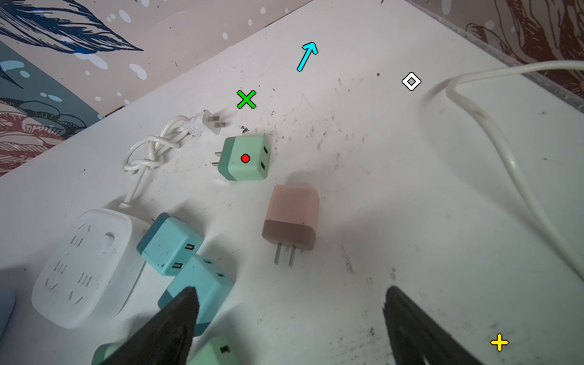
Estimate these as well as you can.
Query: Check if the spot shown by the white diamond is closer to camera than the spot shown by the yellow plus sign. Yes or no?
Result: no
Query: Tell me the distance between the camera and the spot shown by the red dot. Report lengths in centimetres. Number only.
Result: 21
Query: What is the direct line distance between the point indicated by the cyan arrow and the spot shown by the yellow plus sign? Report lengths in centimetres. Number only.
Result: 34
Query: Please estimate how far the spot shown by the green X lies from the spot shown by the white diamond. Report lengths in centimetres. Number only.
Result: 20
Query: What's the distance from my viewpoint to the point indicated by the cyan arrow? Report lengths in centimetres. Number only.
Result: 30
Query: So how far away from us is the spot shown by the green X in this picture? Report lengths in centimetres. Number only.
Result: 28
